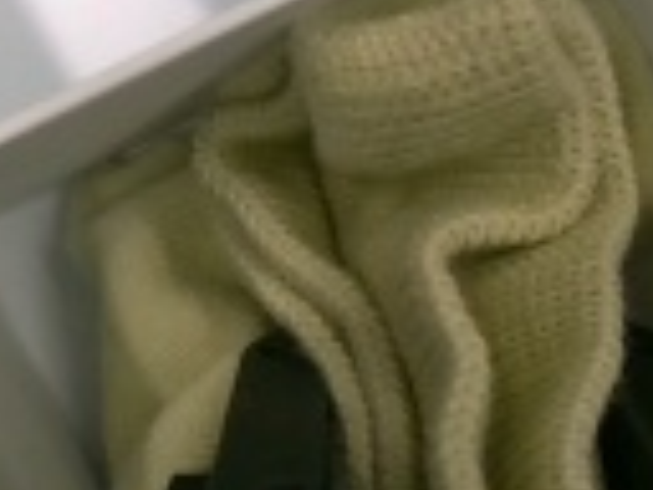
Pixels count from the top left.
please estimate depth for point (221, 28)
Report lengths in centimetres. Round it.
About 7cm.
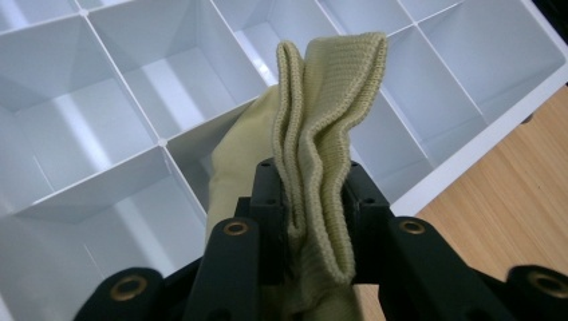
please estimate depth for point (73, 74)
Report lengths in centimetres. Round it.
About 16cm.
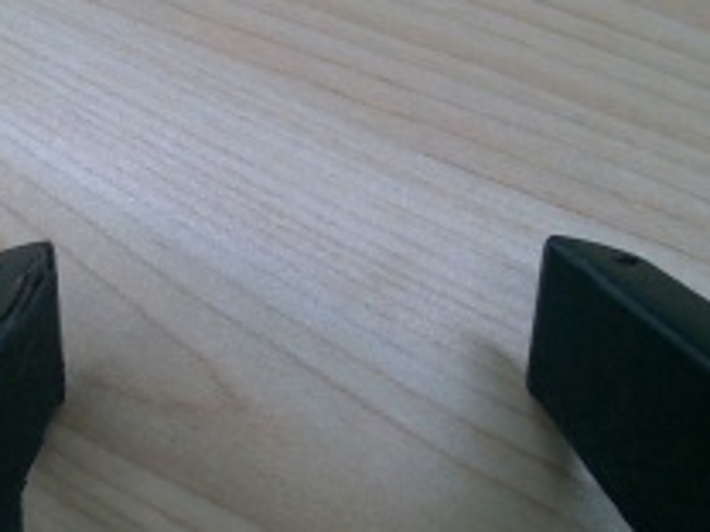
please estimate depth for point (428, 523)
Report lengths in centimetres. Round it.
About 10cm.
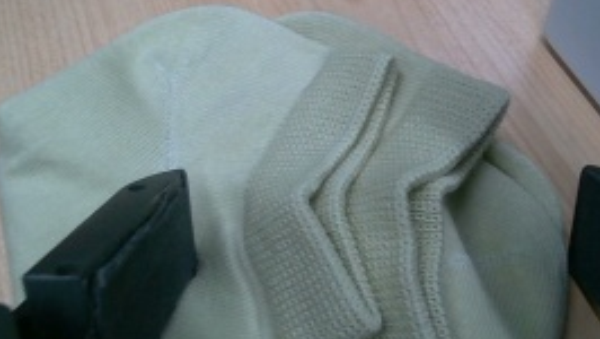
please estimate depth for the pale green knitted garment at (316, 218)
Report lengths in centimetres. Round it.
About 9cm.
